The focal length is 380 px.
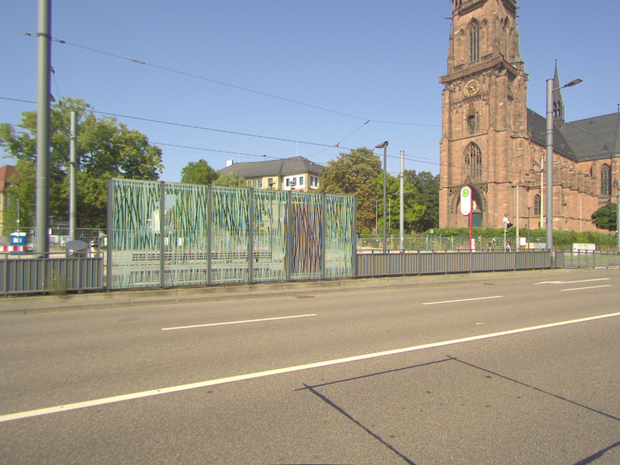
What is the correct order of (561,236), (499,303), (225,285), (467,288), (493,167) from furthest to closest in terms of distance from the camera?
(493,167)
(561,236)
(467,288)
(225,285)
(499,303)

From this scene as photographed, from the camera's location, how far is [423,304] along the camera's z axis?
861cm

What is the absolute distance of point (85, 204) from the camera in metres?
55.2

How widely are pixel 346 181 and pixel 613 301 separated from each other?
64.6 metres

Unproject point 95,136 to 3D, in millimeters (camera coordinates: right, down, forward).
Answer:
(-30981, -13377, 55692)

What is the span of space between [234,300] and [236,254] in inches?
74.5

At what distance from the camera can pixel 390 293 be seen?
35.0 feet

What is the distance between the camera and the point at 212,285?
10.4 metres

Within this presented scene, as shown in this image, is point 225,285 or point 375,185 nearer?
point 225,285

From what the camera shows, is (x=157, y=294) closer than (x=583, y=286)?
Yes

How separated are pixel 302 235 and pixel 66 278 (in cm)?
626

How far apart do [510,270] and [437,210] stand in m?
63.2

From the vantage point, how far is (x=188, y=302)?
921 cm

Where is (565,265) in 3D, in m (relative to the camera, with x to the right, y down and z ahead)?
(12.61, 1.56, 18.68)

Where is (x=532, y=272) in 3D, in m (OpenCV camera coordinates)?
(9.69, 1.67, 16.50)

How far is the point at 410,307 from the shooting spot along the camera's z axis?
8203 millimetres

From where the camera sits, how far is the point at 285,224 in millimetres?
11542

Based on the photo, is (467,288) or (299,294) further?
(467,288)

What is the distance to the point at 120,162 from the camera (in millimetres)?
60297

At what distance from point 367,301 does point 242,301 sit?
3020 millimetres

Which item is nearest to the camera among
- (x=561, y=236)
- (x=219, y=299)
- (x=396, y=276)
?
(x=219, y=299)

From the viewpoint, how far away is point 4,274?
835cm

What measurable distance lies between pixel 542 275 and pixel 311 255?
10.5 metres
